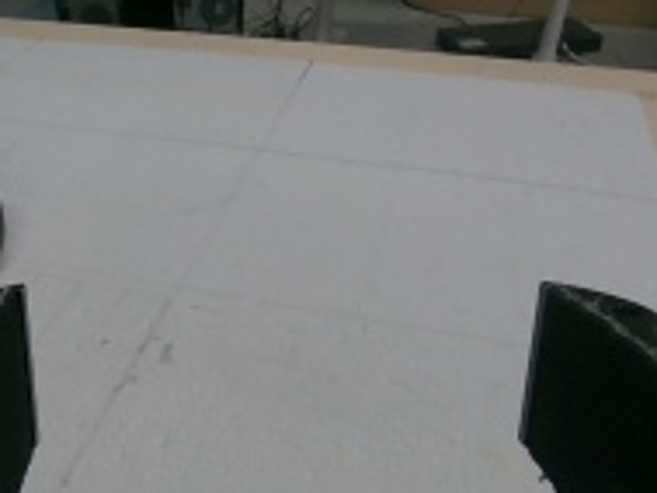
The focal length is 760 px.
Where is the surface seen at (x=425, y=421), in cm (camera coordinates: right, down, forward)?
(3.1, 5.8, 25.2)

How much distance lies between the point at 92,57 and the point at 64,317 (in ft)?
0.93

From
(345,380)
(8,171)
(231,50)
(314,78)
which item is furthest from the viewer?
(231,50)

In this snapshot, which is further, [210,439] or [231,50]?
[231,50]

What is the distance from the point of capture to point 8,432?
0.288 ft

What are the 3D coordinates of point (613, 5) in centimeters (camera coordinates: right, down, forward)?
(85.7, -73.7, 256.2)

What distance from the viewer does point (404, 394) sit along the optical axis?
10.28 inches

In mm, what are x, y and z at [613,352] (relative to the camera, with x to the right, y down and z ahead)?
(31, 12, 91)

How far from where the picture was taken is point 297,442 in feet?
0.79

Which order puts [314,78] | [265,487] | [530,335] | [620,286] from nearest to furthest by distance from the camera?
[265,487] → [530,335] → [620,286] → [314,78]

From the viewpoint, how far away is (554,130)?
440 mm

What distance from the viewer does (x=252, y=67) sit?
0.50m

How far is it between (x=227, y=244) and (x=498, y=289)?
0.11 meters

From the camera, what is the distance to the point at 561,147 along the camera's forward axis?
0.42 meters

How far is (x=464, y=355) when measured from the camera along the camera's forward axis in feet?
0.92

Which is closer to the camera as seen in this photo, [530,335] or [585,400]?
[585,400]

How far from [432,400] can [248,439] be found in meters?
0.06

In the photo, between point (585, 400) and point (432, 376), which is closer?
point (585, 400)

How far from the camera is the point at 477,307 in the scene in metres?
0.30

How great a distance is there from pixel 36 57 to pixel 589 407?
0.49m

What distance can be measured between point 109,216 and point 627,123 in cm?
28.7

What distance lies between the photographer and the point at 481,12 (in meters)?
2.64

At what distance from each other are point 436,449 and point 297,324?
7.3 cm
